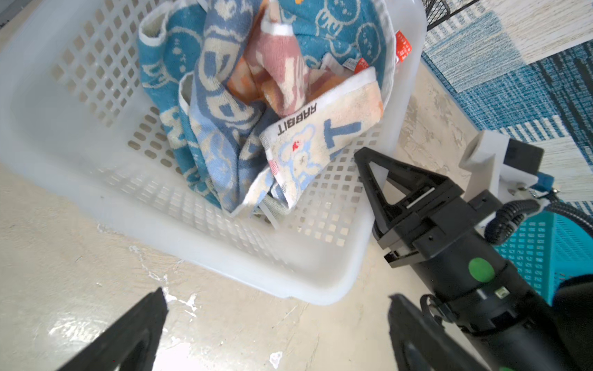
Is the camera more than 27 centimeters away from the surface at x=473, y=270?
No.

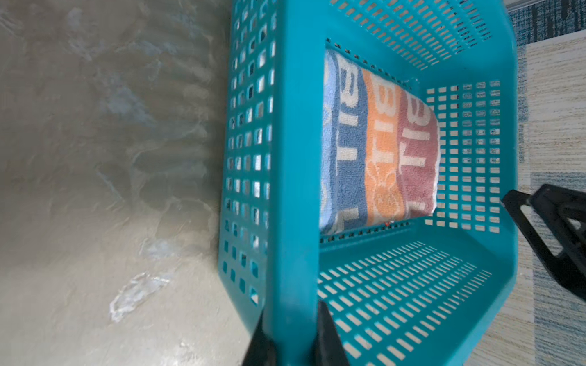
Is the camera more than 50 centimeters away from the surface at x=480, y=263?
No.

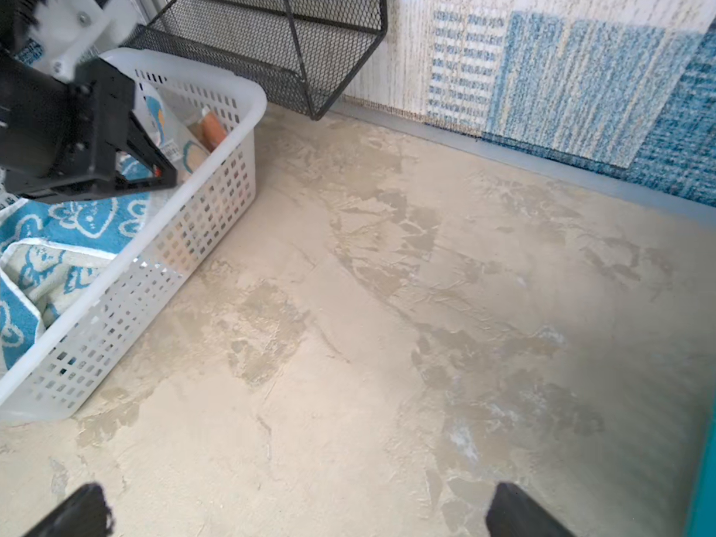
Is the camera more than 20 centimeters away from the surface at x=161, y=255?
Yes.

